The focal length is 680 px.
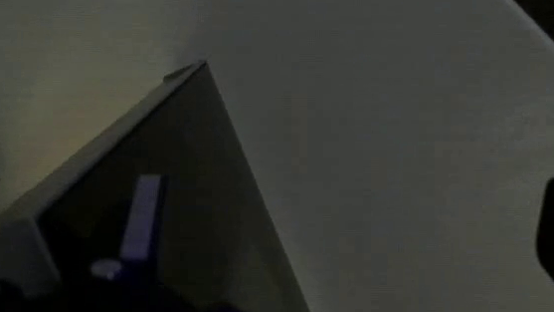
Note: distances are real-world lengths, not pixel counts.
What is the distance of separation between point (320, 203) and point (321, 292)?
5.5 centimetres

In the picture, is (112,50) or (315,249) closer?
(112,50)

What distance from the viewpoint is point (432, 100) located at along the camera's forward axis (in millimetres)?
374

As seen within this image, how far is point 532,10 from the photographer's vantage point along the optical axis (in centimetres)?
130.4

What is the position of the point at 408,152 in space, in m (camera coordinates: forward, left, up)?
(0.383, -0.071, 0.003)

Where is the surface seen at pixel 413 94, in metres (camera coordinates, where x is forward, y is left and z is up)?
(0.374, -0.073, 0.034)

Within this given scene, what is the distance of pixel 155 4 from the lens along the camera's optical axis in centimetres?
36.5

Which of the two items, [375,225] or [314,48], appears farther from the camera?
[375,225]

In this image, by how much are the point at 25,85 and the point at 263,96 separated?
13.7 centimetres

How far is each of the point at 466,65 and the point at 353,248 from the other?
120 millimetres

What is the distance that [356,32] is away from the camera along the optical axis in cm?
36.6

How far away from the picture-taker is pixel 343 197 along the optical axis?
1.285 feet

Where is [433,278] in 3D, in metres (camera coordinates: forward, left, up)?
(0.403, -0.088, -0.069)

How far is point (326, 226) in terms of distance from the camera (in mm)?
396

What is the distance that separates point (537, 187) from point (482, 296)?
7.0 centimetres

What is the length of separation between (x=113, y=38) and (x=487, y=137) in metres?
0.211

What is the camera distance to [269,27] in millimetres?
367

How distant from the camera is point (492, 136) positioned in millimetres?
379

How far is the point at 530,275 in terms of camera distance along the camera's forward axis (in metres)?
0.400

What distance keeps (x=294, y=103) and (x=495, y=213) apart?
0.127 m
